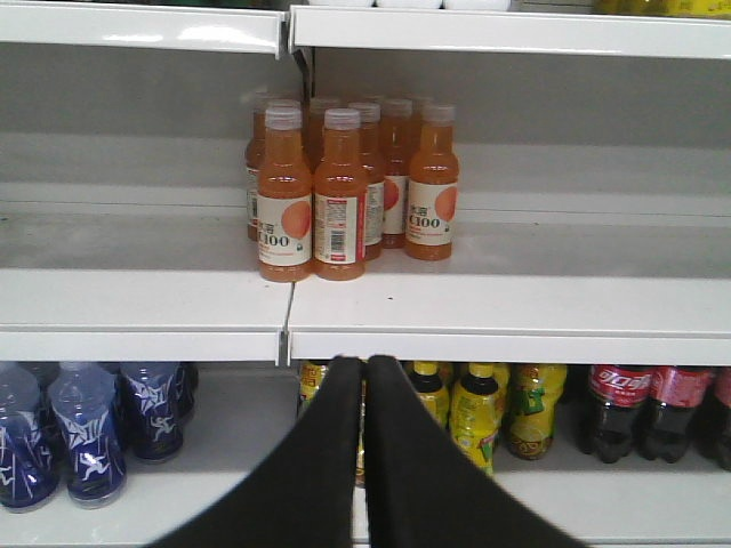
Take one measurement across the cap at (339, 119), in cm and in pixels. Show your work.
Physical span: about 3.7 cm
Edges: (324, 119), (359, 119)
Span in the image = 359 - 324 = 35 px
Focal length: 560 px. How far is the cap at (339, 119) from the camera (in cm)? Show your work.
Distance from the camera = focal length * physical span / span in the image = 560 * 3.7 / 35 = 59.2 cm
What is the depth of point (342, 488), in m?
0.070
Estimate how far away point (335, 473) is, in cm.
7.4
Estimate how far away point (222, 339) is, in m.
0.563
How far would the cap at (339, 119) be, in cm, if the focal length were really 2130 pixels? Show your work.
Distance from the camera = focal length * physical span / span in the image = 2130 * 3.7 / 35 = 225.2 cm
